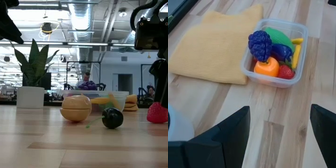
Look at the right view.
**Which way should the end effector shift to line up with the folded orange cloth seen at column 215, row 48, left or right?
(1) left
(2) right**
1

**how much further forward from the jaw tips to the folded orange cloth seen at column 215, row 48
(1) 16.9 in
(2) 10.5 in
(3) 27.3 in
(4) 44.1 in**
2

